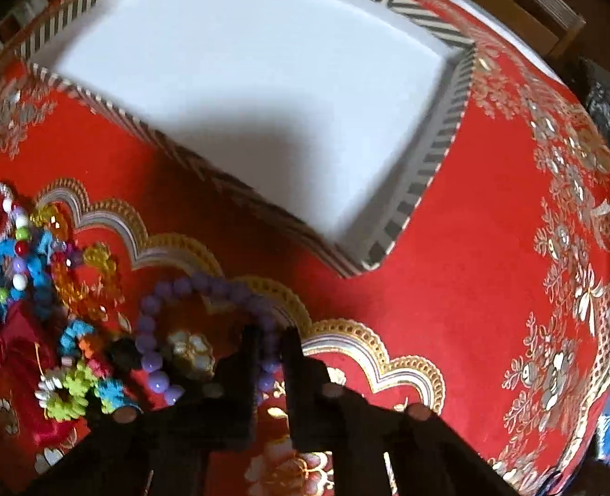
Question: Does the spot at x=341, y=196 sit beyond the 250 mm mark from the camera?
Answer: no

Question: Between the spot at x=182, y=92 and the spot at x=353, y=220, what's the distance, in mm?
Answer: approximately 128 mm

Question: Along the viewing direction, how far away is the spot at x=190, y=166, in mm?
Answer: approximately 122 mm

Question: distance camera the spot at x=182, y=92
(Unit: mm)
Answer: approximately 145 mm

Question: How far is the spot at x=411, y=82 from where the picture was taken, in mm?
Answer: approximately 175 mm

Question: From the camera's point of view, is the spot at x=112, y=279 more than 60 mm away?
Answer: yes

